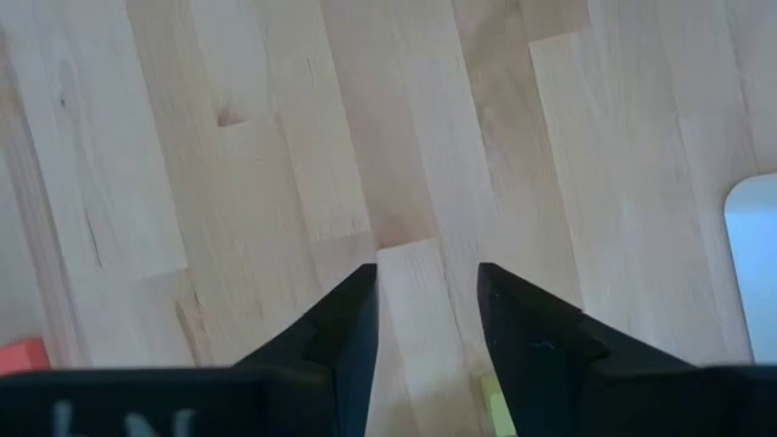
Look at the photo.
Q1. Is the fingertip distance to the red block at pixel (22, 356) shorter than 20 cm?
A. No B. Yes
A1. A

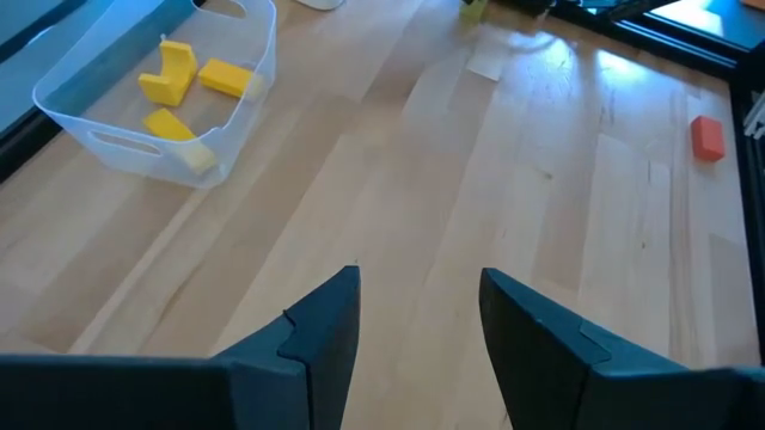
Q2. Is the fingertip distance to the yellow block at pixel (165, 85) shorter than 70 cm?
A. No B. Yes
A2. B

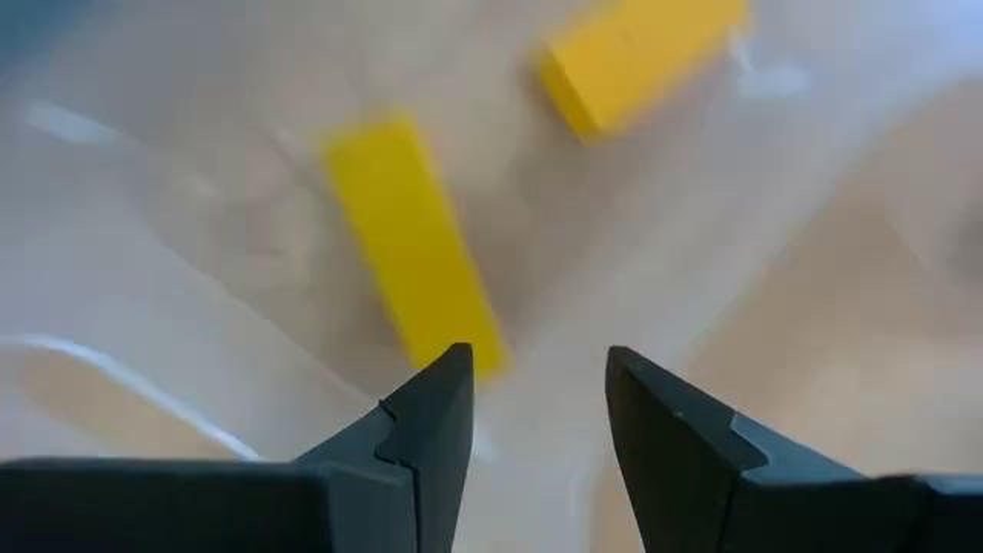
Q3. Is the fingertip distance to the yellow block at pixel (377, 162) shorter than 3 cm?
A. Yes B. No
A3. B

